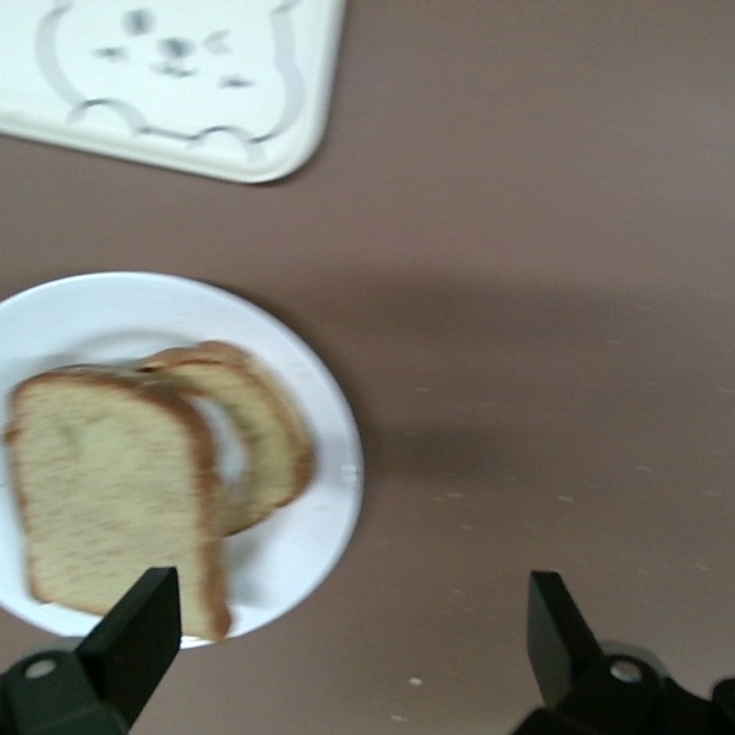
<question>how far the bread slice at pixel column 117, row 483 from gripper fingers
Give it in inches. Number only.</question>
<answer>6.8</answer>
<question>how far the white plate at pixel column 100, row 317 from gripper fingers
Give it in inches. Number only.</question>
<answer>8.2</answer>
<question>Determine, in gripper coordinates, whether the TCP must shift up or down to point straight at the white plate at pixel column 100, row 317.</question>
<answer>up</answer>
